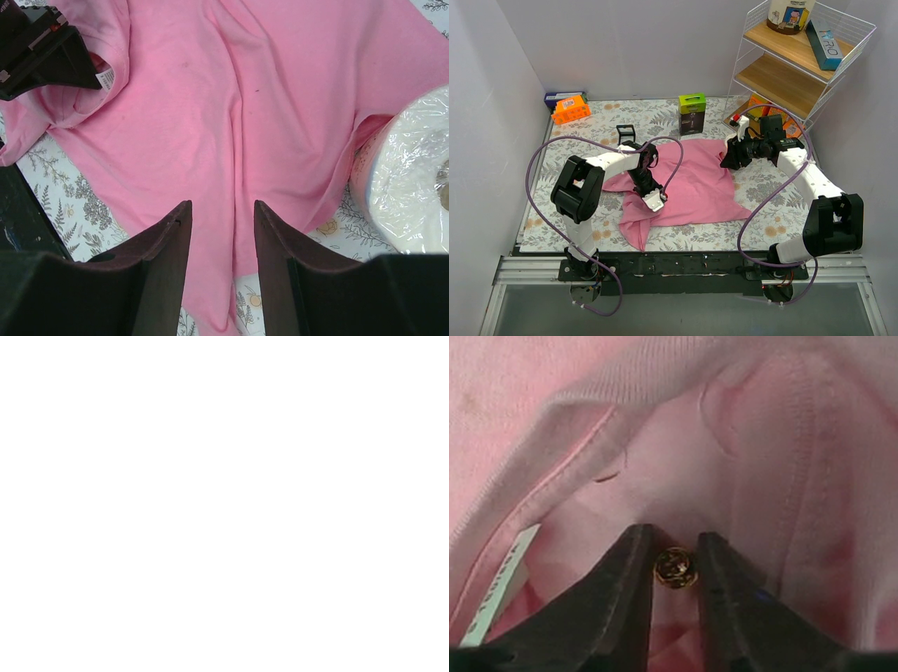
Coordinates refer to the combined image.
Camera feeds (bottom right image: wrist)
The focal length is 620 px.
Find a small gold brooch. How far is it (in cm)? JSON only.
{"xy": [676, 569], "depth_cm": 15.2}
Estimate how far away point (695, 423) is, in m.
0.137
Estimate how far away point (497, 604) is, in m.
0.136
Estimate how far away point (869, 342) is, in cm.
10.3
